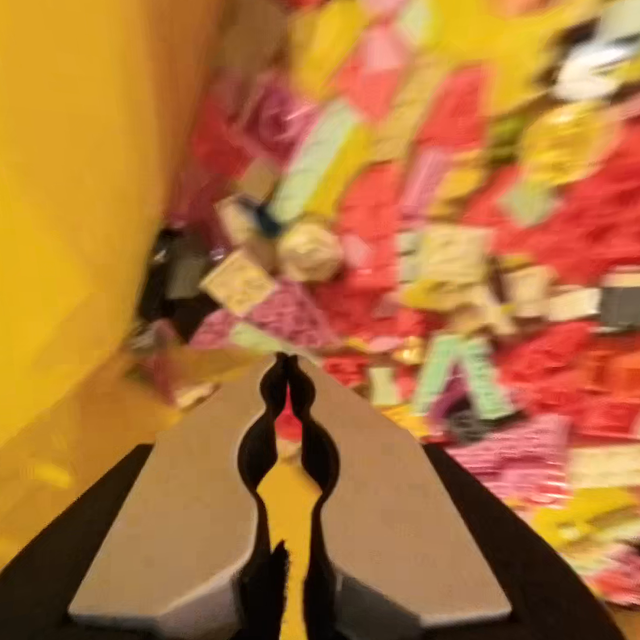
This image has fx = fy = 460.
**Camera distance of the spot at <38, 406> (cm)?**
The depth is 12 cm.

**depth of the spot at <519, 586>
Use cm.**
Maybe 6 cm.

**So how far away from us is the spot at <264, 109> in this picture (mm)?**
Its depth is about 121 mm.

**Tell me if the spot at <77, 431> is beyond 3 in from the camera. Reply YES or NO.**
YES

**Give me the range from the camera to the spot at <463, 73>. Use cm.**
About 12 cm.

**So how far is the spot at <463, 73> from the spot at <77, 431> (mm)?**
About 144 mm, straight-line.

